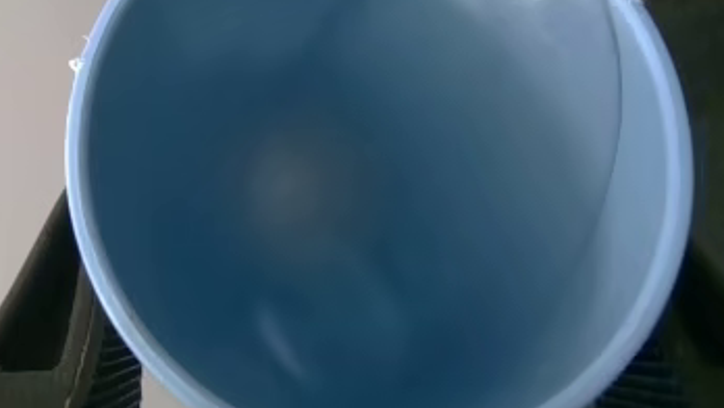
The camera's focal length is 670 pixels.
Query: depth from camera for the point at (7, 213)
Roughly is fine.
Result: 32 cm
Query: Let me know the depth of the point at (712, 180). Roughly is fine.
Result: 24 cm
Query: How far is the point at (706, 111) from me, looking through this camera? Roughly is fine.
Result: 24 cm
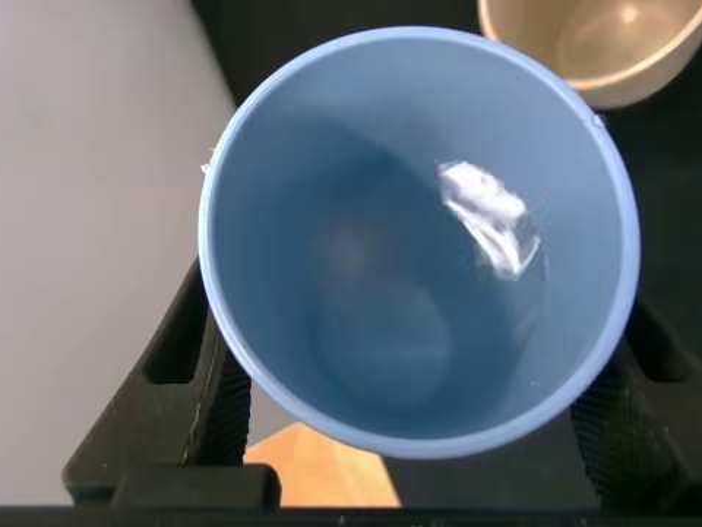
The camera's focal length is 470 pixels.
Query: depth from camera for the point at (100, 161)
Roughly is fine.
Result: 35 cm
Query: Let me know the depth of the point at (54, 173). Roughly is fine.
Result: 33 cm
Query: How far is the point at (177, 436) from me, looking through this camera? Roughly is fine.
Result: 7 cm
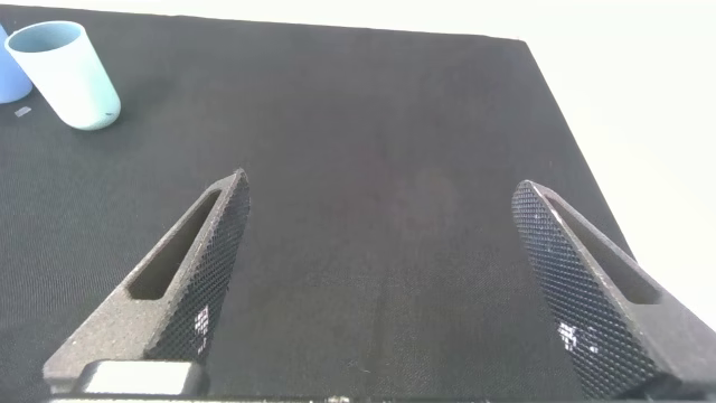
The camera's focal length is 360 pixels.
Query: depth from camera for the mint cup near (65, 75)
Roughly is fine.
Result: 38 cm
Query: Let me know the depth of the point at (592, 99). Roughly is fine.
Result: 55 cm
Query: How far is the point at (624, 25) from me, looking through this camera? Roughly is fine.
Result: 57 cm
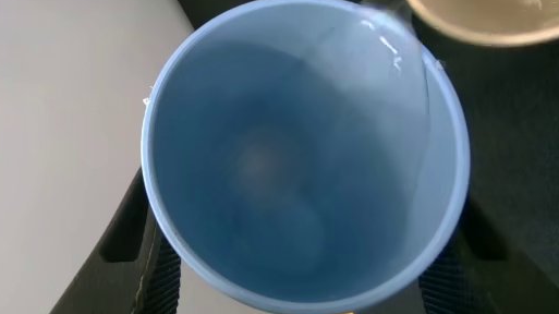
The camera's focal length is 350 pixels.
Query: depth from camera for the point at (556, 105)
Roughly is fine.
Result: 19 cm
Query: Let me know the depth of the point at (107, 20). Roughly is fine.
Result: 36 cm
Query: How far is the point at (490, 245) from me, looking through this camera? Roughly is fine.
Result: 8 cm
